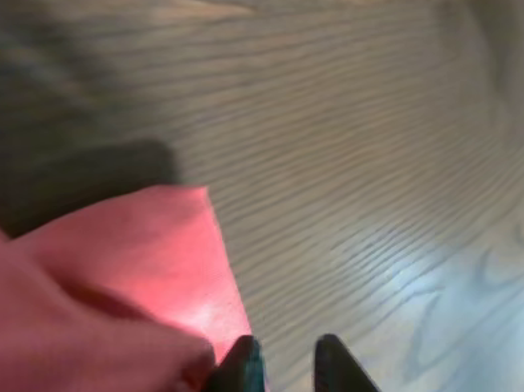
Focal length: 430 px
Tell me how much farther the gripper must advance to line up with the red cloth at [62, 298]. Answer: Close to 2.7 cm.
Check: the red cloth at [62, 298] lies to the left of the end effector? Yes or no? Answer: yes
